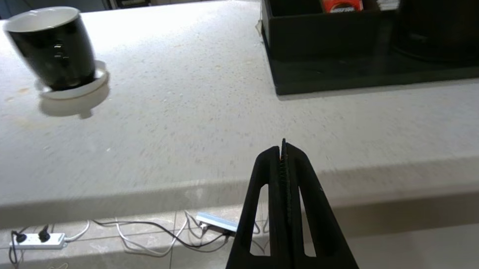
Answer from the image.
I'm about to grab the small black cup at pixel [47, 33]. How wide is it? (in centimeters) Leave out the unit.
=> 7.7
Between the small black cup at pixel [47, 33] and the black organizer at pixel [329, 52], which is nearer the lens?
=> small black cup
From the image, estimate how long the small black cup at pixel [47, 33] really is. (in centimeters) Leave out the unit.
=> 11.0
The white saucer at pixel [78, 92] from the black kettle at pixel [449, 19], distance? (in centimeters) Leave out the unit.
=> 48.0
